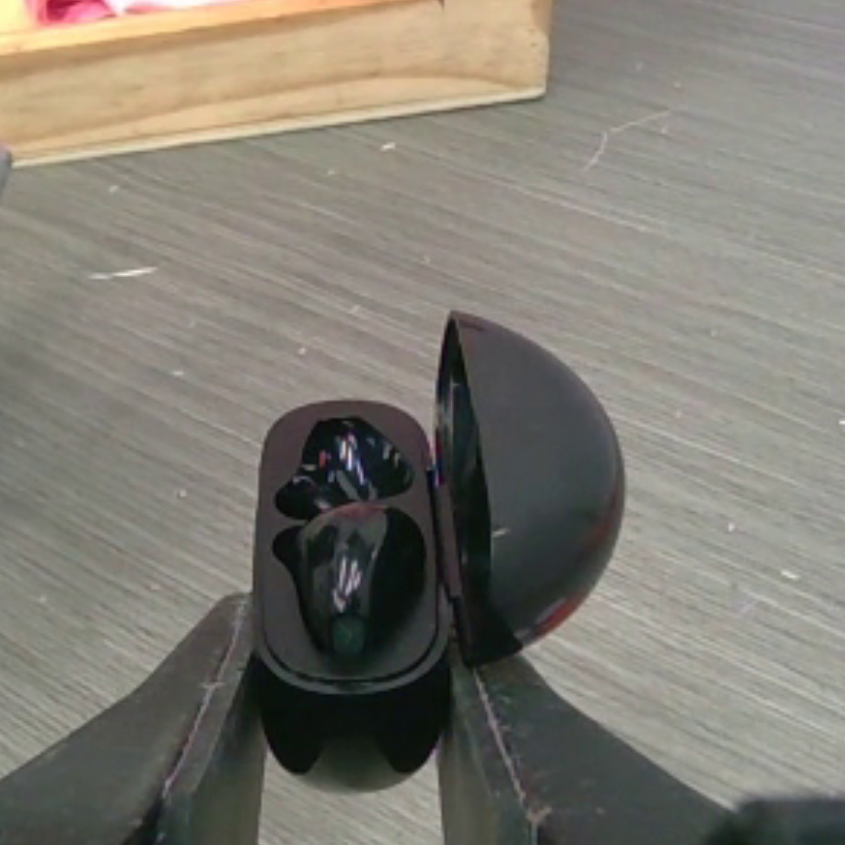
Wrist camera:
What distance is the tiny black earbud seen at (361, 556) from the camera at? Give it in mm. about 116 millimetres
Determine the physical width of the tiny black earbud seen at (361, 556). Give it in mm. about 14 millimetres
